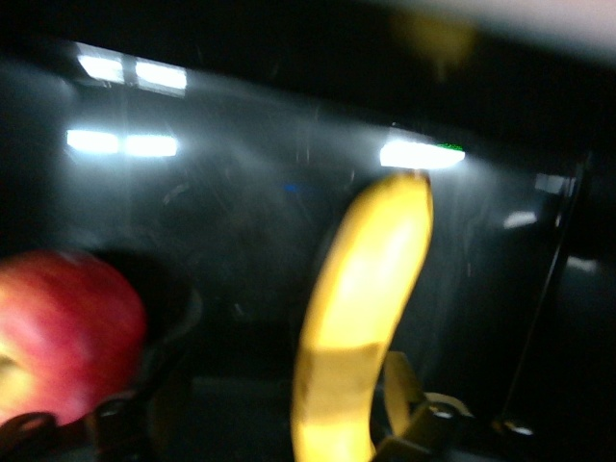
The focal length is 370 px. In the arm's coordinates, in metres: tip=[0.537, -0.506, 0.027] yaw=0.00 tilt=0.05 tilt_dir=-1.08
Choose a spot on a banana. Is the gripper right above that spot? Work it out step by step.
Banana: pixel (371, 290)
Going straight down, the gripper lands at: (289, 346)
Error right in the image ≈ 0.035 m
Error up in the image ≈ 0.041 m
Image right, in the arm's axes = (cos(yaw), sin(yaw)) = (cos(0.00), sin(0.00)) = (1.000, 0.000)
Image up, in the arm's axes = (-sin(yaw), cos(yaw)) = (0.000, 1.000)
Move = error right × image right + error up × image up = 0.035 × (1.000, 0.000) + 0.041 × (0.000, 1.000) = (0.035, 0.041) m
New position = tip + move = (0.537, -0.506) + (0.035, 0.041) = (0.572, -0.465) m
Distance to move = √(0.035² + 0.041²) = 0.054 m
Lined up (within 0.02 m)? 0.054 ≥ 0.02, so no
